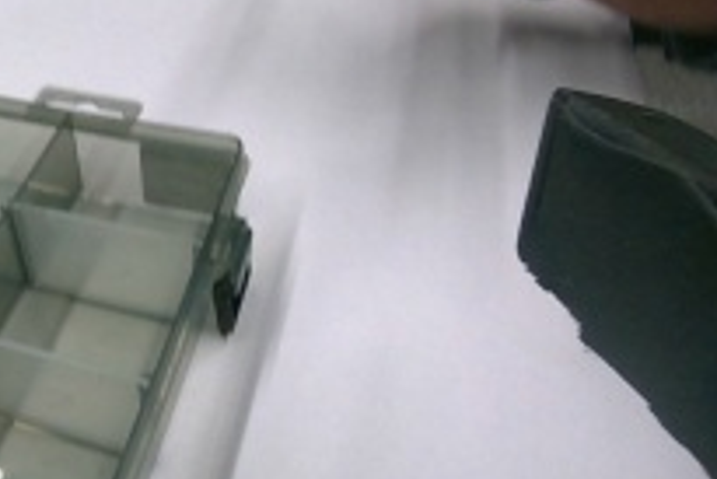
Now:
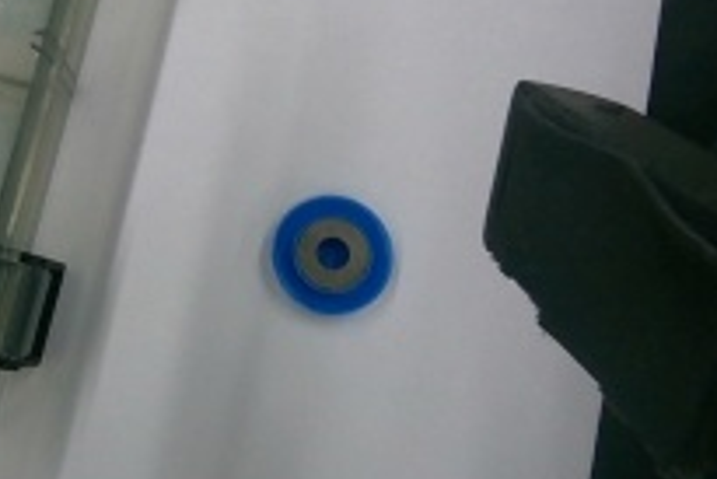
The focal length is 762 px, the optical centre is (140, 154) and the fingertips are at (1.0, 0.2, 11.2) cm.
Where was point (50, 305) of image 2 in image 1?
out of view
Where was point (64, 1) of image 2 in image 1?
[168, 357]
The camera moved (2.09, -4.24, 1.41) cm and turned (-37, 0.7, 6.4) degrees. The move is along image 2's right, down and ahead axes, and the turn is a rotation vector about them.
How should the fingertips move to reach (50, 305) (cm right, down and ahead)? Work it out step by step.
Match in image 1: out of view, so can't triangulate
Depth by eye ≈ 19.1 cm
Right of the camera = (x − centre x) × depth ÷ focal length = (50 − 140) × 19.1 ÷ 762 = -2.3 cm
Down from the camera = (y − centre y) × depth ÷ focal length = (305 − 154) × 19.1 ÷ 762 = 3.8 cm
Offset = (right, down, depth) − fingertips = (-2.3, 3.8, 19.1) − (1.0, 0.2, 11.2) = (-3.3, 3.6, 7.9) cm
Between the fingers? no
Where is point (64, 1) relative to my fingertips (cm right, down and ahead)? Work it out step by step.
Match in image 1: (168, 357)
Lens distortion: small
With the camera's turn undone = (168, 357) rotated by (37, -0.7, -6.4) degrees = (154, -158)
Parallax in y = -158 − 1 = -159 px
Pixels from centre = -158 − 154 = -312 px
Depth = (focal length × move down − pixels from centre × move ahead) ÷ parallax = (762 × (-4.24) − (-312) × 1.41) ÷ (-159) = (-3230.88 − (-439.92)) ÷ (-159) = -2790.96 ÷ (-159) = 17.6 cm
Right of the camera = (x − centre x) × depth ÷ focal length = (64 − 140) × 17.6 ÷ 762 = -1.8 cm
Down from the camera = (y − centre y) × depth ÷ focal length = (1 − 154) × 17.6 ÷ 762 = -3.5 cm
Offset = (right, down, depth) − fingertips = (-1.8, -3.5, 17.6) − (1.0, 0.2, 11.2) = (-2.8, -3.7, 6.4) cm
Between the fingers? no
